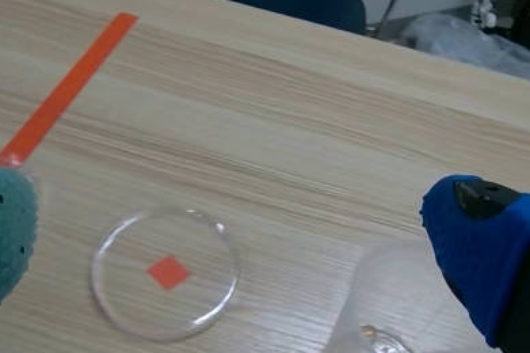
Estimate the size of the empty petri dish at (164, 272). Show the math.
Actual span ≈ 9.2 cm
Edge pixels: (91, 274), (237, 274)
Span in the image = 237 − 91 = 146 px
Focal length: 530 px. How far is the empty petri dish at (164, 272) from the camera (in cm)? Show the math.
Distance = focal length × actual span ÷ span in the image = 530 × 9.2 ÷ 146 = 33.4 cm
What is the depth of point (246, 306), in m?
0.334
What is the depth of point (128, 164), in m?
0.391
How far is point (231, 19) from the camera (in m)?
0.519
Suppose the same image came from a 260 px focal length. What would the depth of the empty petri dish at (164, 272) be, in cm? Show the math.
Distance = focal length × actual span ÷ span in the image = 260 × 9.2 ÷ 146 = 16.4 cm
